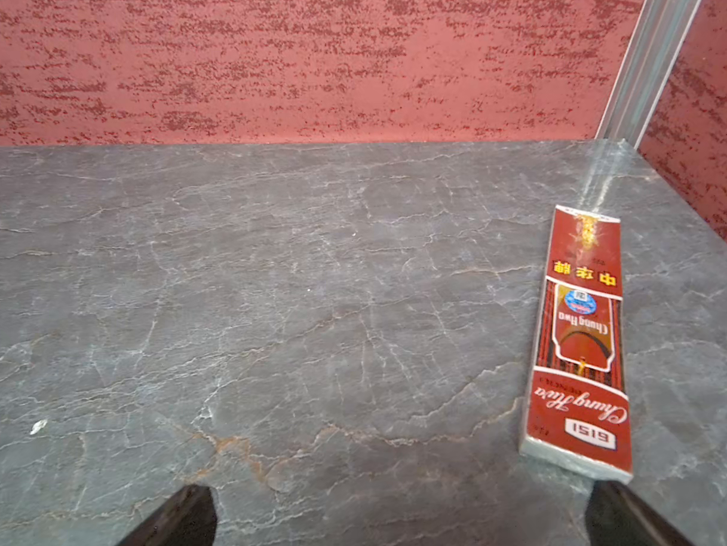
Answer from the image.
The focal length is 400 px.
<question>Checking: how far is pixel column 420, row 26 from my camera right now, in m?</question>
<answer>That's 0.381 meters.</answer>
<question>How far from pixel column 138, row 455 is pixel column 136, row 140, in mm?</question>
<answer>About 352 millimeters apart.</answer>
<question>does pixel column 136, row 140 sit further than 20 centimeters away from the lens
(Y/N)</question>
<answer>Y</answer>
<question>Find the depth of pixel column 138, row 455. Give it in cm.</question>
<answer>19.9 centimeters from the camera.</answer>
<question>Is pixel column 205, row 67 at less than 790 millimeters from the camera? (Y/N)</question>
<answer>Y</answer>
